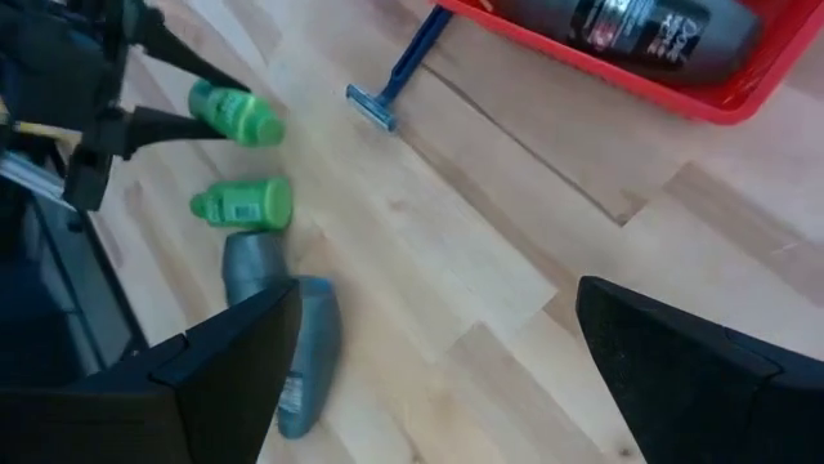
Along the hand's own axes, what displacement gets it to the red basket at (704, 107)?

0.090 m right, then 0.045 m up, then 0.051 m forward

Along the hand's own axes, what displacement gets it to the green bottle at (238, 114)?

0.128 m left, then 0.030 m up, then 0.199 m forward

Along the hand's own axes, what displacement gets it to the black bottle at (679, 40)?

0.101 m right, then 0.069 m up, then 0.093 m forward

